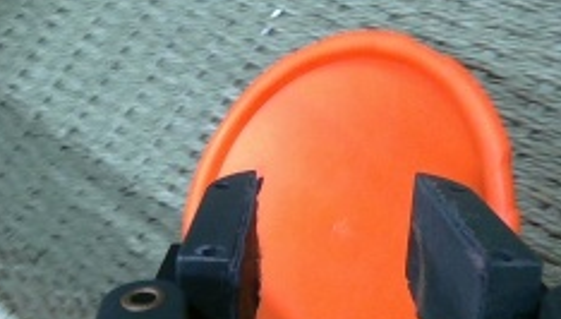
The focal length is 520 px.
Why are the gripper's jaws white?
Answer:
They're black, not white.
Can you tell how far pixel (x=106, y=257) is from the camera? A rough figure will do.
Answer:
The depth is 10 in.
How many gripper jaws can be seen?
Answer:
Two.
Say the depth of the orange plate near (x=351, y=185). A rough figure will do.
Answer:
Maybe 7 in.
Tell me how far it is between the orange plate near (x=351, y=185) and pixel (x=106, y=257). A rough figure will do.
Answer:
Estimated: 5 in.
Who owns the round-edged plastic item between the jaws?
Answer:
The photo doesn't show who owns it, so I can't tell.
